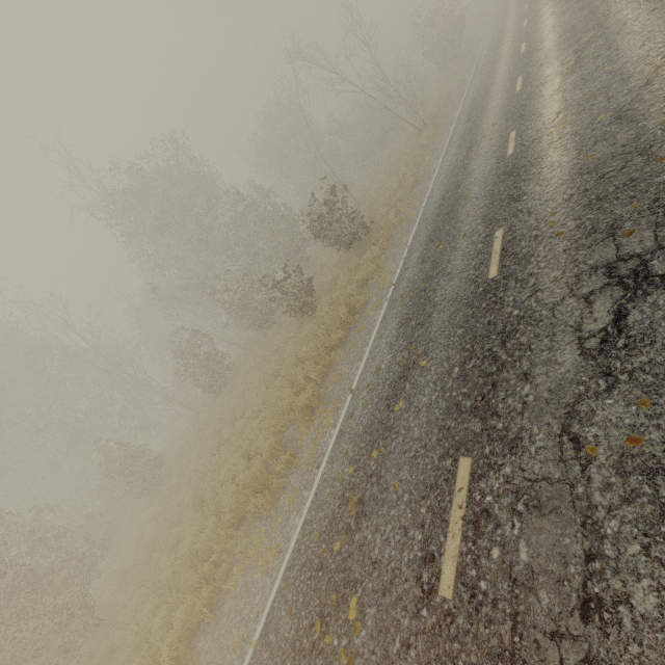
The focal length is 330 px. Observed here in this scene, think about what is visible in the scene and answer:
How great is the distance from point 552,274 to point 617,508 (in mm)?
3369

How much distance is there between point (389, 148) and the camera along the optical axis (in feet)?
111

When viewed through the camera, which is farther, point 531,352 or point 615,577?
point 531,352

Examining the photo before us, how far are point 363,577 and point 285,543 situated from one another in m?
2.84

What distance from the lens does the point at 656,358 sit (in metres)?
3.28

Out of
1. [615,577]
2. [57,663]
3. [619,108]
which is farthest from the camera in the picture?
[57,663]

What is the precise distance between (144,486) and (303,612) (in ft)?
62.2

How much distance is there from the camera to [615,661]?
2.32 metres

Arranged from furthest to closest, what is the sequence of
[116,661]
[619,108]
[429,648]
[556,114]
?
1. [116,661]
2. [556,114]
3. [619,108]
4. [429,648]

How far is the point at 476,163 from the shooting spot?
10594 millimetres

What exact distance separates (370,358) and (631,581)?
6094 millimetres

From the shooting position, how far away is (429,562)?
379 centimetres

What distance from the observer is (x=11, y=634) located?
9.02 metres

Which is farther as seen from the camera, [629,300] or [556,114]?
[556,114]

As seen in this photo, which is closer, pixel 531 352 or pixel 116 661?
pixel 531 352

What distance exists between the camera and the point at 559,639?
260 centimetres

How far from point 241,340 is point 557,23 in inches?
975

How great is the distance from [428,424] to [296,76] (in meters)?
22.6

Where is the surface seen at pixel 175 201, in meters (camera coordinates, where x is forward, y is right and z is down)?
(22.41, -10.61, -8.86)

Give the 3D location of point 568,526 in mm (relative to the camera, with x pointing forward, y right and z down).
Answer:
(2990, 2126, 1743)

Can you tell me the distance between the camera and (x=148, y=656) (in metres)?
7.30

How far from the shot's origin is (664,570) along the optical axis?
240cm

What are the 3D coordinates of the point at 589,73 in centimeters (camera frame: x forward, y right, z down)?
(823, 636, -641)
